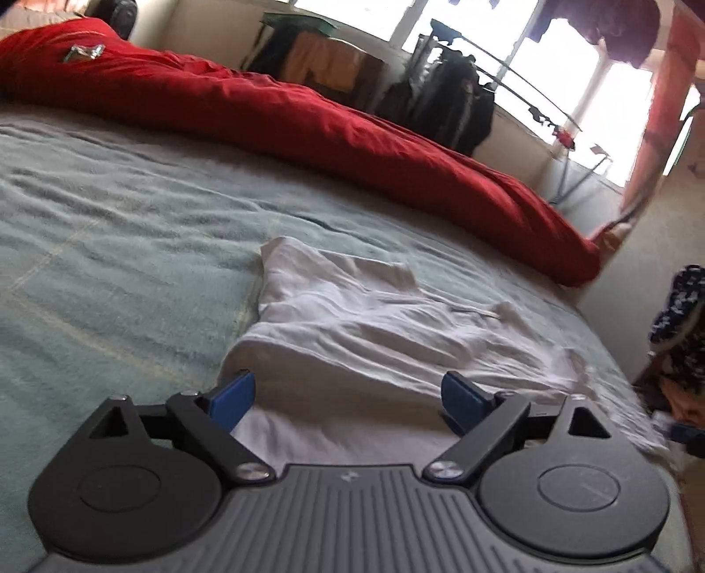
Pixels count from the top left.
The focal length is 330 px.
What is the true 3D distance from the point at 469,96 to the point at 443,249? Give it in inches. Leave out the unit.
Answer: 44.7
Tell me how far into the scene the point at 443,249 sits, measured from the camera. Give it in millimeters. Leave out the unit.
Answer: 481
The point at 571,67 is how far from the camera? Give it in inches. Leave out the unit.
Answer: 68.3
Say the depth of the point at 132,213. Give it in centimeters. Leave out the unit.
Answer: 24.2
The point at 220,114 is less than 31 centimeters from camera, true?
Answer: no
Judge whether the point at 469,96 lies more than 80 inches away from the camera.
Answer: no
